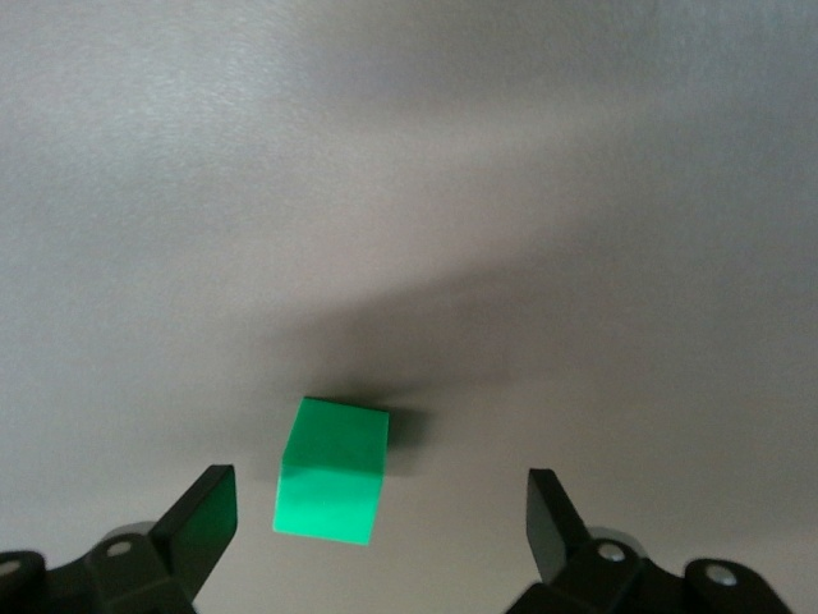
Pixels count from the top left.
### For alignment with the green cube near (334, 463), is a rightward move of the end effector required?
No

